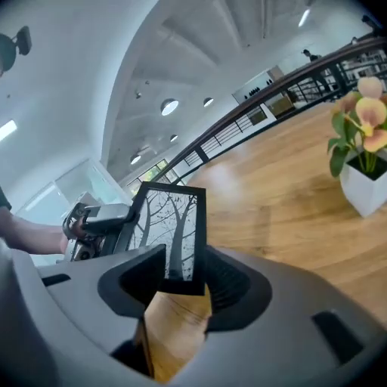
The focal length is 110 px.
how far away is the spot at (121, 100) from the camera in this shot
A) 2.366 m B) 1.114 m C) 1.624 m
B)
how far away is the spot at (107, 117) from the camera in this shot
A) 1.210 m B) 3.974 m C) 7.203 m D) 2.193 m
A)
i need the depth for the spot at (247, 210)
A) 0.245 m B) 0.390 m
A)
